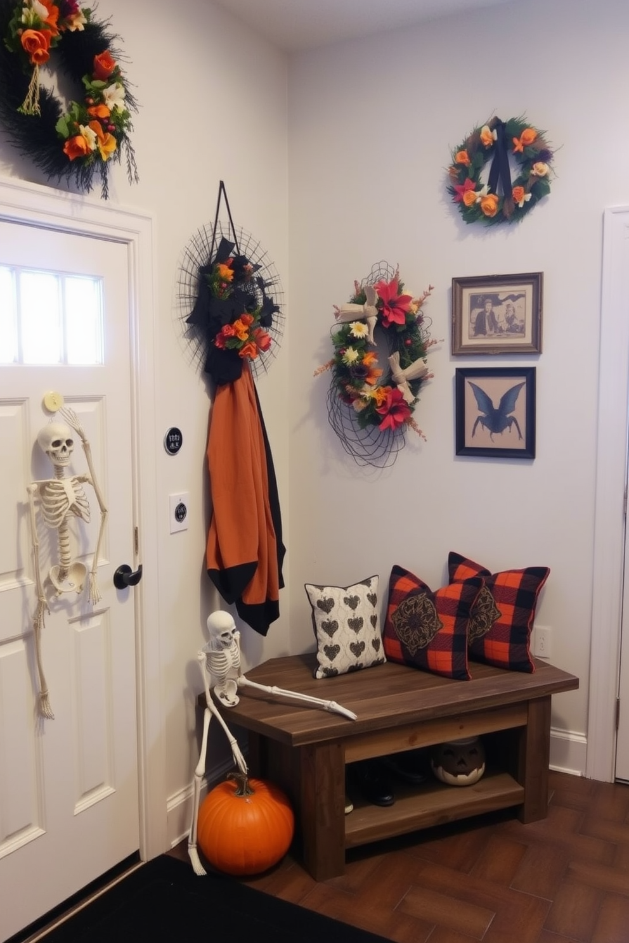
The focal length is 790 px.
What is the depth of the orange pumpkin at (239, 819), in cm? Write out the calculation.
Edges: (241, 775), (241, 876)
Actual span ≈ 30.3 cm
Span in the image = 876 - 775 = 101 px
Depth = focal length × actual span / span in the image = 790 × 30.3 / 101 = 237.0 cm
